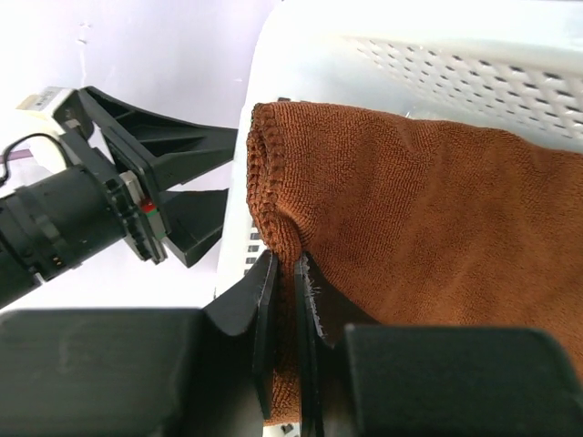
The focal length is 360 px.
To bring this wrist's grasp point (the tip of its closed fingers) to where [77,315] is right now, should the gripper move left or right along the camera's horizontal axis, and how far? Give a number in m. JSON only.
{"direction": "left", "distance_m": 0.018}

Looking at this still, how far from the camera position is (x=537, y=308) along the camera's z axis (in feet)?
0.477

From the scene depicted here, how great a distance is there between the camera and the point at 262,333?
0.079m

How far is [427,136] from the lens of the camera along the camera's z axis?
12.9cm

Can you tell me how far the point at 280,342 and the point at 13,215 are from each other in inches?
6.93

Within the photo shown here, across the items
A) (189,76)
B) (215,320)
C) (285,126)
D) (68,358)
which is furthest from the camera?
(189,76)

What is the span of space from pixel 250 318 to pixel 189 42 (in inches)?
15.10

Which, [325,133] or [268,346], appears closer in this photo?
[268,346]

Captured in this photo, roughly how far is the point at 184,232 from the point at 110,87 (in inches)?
8.03

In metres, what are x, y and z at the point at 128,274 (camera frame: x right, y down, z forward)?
(-0.218, 0.075, 0.471)

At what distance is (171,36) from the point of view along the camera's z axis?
1.212ft

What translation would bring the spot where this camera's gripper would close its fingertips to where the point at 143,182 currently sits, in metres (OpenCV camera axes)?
(-0.081, -0.038, 0.050)

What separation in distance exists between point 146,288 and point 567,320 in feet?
1.560

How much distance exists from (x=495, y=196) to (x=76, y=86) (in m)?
0.375

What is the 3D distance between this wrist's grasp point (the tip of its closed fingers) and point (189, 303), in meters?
0.446

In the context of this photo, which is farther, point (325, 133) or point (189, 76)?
point (189, 76)

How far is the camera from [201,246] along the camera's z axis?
264 mm

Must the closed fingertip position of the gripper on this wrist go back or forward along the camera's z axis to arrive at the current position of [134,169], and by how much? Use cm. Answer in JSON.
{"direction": "forward", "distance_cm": 5.0}

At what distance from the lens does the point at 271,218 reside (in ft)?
0.415

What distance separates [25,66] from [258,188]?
1.052 feet

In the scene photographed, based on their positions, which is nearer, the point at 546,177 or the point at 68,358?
the point at 68,358

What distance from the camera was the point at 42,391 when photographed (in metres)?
0.030

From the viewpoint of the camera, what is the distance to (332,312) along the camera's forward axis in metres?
0.084

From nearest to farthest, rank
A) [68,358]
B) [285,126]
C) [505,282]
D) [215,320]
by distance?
[68,358], [215,320], [285,126], [505,282]

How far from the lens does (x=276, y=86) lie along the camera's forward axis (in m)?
0.203

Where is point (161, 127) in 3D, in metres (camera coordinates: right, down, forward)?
(-0.087, -0.060, 0.237)

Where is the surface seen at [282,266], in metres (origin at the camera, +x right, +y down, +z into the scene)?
(-0.003, 0.017, 0.124)
